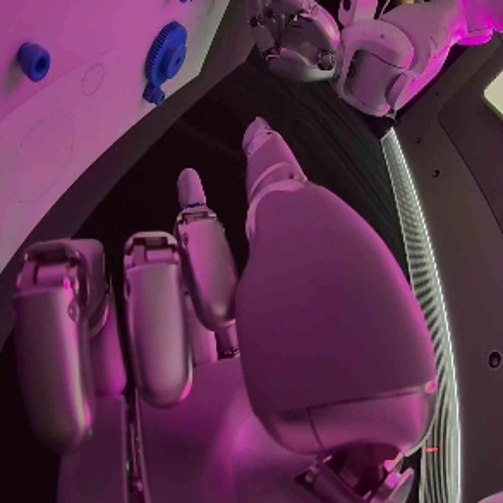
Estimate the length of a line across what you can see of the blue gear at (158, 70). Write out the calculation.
True span ≈ 7.6 cm
Opposite edges: (144, 99), (181, 25)
Span in pixels = √((181 - 144)² + (99 - 25)²) = 83 px
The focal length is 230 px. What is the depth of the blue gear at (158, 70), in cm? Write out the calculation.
Depth = focal length × true span / span in pixels = 230 × 7.6 / 83 = 21.1 cm
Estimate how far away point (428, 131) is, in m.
1.793
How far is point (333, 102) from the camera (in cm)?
204.1
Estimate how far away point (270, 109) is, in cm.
127.7
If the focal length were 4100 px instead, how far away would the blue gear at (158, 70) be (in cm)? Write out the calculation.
Depth = focal length × true span / span in pixels = 4100 × 7.6 / 83 = 375.4 cm
